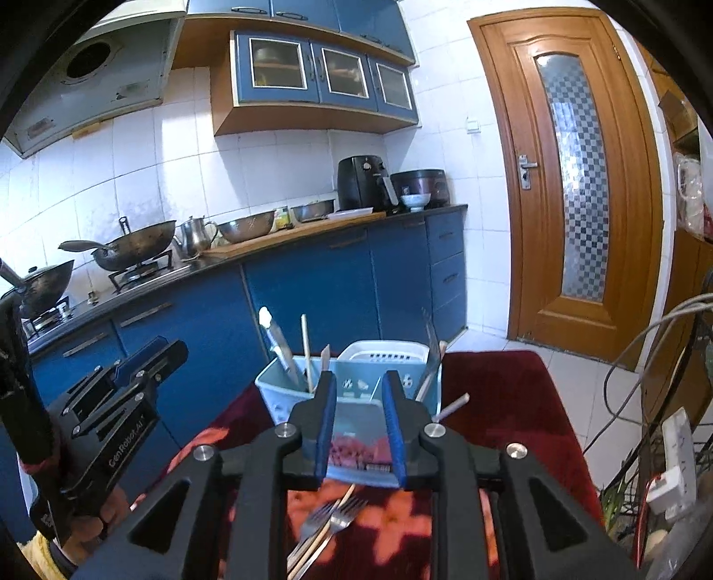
| pixel (x=496, y=423) depth (centimeters) | 33 |
| larger camera distance pixel (x=143, y=311) or pixel (x=400, y=271) | pixel (x=400, y=271) |
| distance from camera to pixel (x=531, y=310) (centimeters) | 133 |
| camera depth of pixel (x=404, y=311) (centimeters) | 121 |
| measured distance pixel (x=143, y=311) to pixel (x=496, y=423) (centimeters) | 76 |
